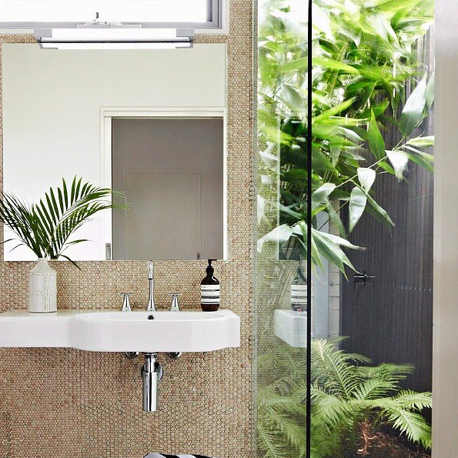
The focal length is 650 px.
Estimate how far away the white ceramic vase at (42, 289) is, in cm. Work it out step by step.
Opposite edges: (43, 258), (43, 313)
Real size ≈ 23.4 cm
Size in pixels = 313 - 258 = 55 px
Depth = focal length × real size / size in pixels = 650 × 23.4 / 55 = 276.5 cm
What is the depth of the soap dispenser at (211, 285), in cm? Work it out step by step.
Opposite edges: (210, 259), (209, 311)
Real size ≈ 23.1 cm
Size in pixels = √((210 - 209)² + (311 - 259)²) = 52 px
Depth = focal length × real size / size in pixels = 650 × 23.1 / 52 = 288.8 cm
